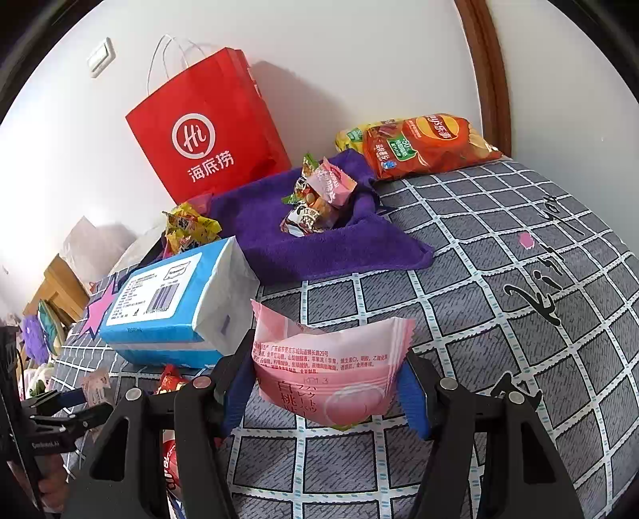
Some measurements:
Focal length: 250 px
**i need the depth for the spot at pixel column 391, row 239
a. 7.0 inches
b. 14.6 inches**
a.

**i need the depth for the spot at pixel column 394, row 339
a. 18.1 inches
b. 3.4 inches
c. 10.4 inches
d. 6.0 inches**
b.

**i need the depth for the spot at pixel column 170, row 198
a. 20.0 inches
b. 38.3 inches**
a.

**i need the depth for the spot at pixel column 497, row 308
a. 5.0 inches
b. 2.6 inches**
a.

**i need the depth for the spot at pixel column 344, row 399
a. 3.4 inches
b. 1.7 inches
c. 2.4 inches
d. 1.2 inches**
a.

